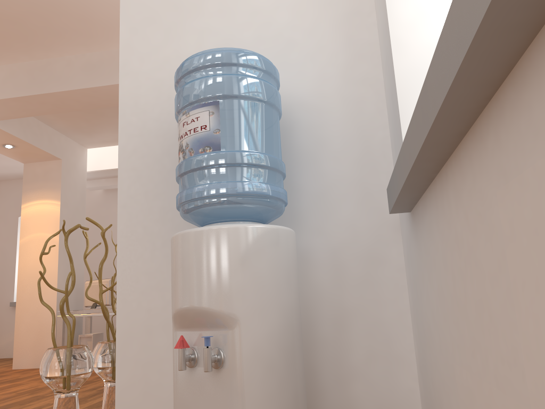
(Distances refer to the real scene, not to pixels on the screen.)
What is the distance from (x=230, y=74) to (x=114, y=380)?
1.42 m

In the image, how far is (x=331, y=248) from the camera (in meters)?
1.78

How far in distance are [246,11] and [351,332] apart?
1393 millimetres

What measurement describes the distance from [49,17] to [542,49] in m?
4.82

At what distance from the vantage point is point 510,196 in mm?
614

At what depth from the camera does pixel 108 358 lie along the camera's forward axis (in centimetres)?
203

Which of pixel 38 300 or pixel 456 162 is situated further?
pixel 38 300

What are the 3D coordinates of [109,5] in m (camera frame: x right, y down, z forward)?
(-1.47, -1.80, 4.26)

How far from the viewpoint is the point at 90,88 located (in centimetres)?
496

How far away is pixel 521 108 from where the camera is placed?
0.55 m

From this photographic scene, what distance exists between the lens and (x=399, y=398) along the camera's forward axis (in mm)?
1639

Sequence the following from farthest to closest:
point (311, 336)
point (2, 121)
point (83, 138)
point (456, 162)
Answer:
point (83, 138) → point (2, 121) → point (311, 336) → point (456, 162)

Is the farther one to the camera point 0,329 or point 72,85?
point 0,329

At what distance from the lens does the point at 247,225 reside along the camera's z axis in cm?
139

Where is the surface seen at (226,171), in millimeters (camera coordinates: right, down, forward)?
(-139, -100, 1446)

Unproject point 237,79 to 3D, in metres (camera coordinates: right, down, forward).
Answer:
(-0.11, -0.40, 1.51)

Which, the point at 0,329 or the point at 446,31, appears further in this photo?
the point at 0,329

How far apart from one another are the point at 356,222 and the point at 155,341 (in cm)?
89

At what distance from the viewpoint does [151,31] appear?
2090 millimetres

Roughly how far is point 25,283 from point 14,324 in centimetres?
255

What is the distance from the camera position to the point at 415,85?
1538 millimetres

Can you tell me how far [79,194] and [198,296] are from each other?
22.3ft

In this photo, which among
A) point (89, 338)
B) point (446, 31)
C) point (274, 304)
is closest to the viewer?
point (446, 31)
